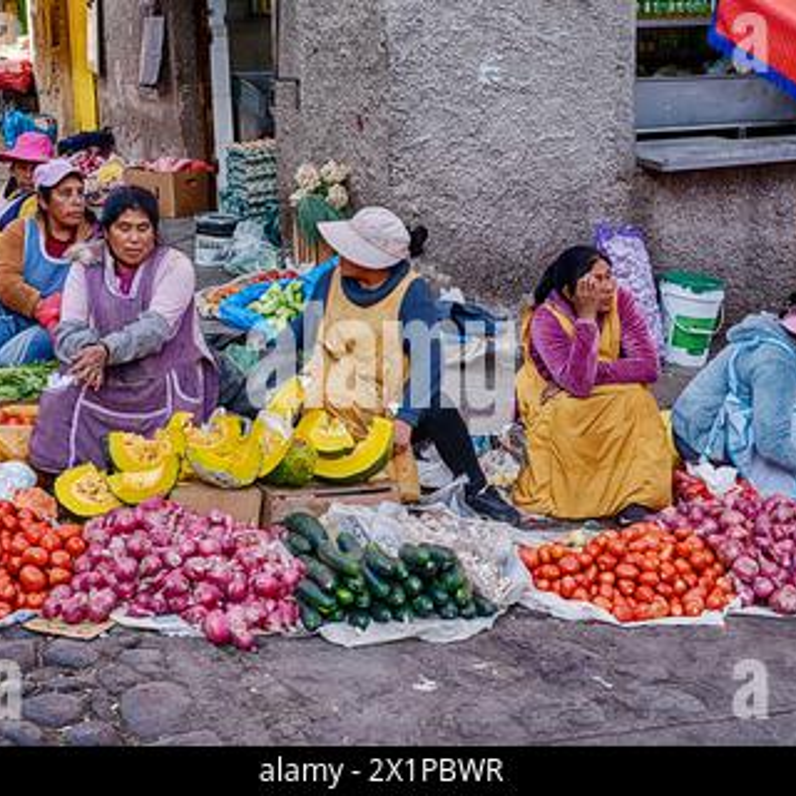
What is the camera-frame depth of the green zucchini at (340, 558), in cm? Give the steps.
Edge pixels: (316, 548), (360, 573)
Actual size parallel to the image plane ≈ 18.6 cm
Size in pixels = √((360 − 316)² + (573 − 548)²) = 51 px
Focal length ≈ 1310 px
Depth = focal length × actual size / size in pixels = 1310 × 18.6 / 51 = 477.8 cm
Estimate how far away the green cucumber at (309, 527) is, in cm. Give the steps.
Edge pixels: (289, 514), (327, 541)
Actual size parallel to the image plane ≈ 18.2 cm
Size in pixels = √((327 − 289)² + (541 − 514)²) = 47 px
Depth = focal length × actual size / size in pixels = 1310 × 18.2 / 47 = 507.3 cm
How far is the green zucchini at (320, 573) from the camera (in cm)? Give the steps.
Edge pixels: (299, 558), (337, 585)
Actual size parallel to the image plane ≈ 17.2 cm
Size in pixels = √((337 − 299)² + (585 − 558)²) = 47 px
Depth = focal length × actual size / size in pixels = 1310 × 17.2 / 47 = 479.4 cm
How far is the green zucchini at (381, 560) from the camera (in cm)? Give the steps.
Edge pixels: (364, 550), (399, 576)
Actual size parallel to the image plane ≈ 16.0 cm
Size in pixels = √((399 − 364)² + (576 − 550)²) = 44 px
Depth = focal length × actual size / size in pixels = 1310 × 16.0 / 44 = 476.4 cm
